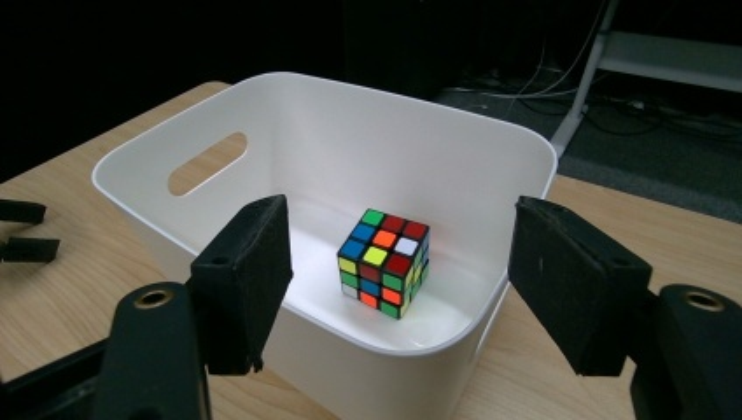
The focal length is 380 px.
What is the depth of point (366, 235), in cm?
30.2
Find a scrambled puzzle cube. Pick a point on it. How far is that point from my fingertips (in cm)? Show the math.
Where the fingertips would meet: pixel (399, 239), depth ≈ 11.2 cm
Scrambled puzzle cube: pixel (382, 254), depth ≈ 28.8 cm
Ahead = object depth - fingertip depth = 28.8 - 11.2 = 17.6 cm
Right of the fingertips ≈ 0.1 cm
Down from the fingertips ≈ 2.5 cm
Distance = sqrt(ahead^2 + right^2 + down^2) = sqrt(17.6^2 + 0.1^2 + 2.5^2) = 17.8 cm
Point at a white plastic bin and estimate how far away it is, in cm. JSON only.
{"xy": [356, 147], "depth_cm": 33.8}
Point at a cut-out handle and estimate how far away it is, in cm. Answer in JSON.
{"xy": [191, 174], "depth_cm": 48.3}
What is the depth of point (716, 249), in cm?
35.1
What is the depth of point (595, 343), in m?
0.073
